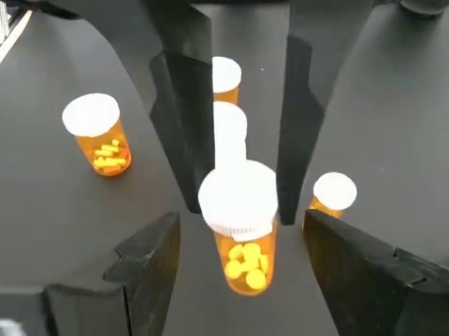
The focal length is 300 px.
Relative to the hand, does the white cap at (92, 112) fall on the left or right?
Left.
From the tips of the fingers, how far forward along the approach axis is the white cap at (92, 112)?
6.1 in.
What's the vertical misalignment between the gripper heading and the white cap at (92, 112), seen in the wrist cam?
Up 0.5 in.
